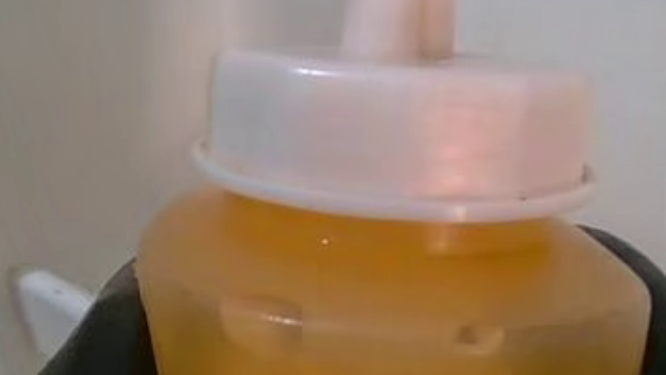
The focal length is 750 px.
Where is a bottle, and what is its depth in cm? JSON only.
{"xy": [400, 353], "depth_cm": 5.6}
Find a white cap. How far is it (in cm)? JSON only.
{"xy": [403, 131], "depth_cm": 5.8}
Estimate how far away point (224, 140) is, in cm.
6.6
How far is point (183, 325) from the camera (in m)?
0.062
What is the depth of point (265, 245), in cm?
6.2
